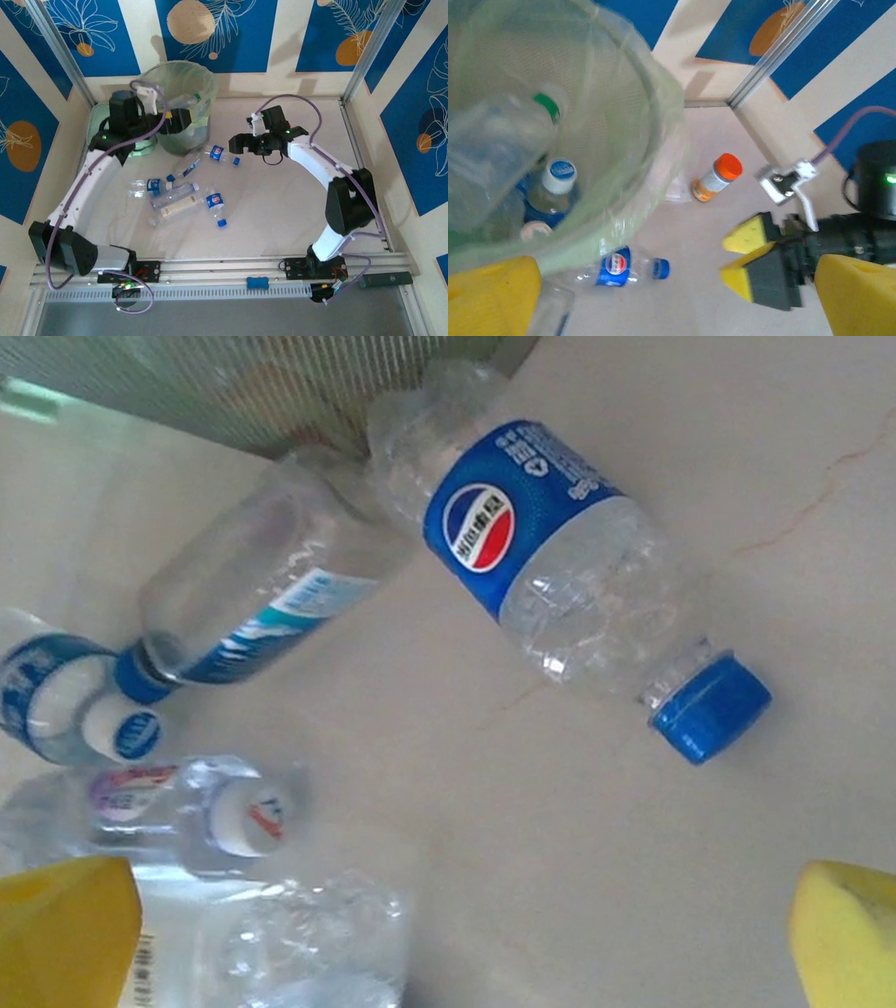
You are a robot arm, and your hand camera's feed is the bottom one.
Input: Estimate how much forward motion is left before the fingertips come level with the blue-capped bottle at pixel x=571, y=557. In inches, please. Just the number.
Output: 4.6
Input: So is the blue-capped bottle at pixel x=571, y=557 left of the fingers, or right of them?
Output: right
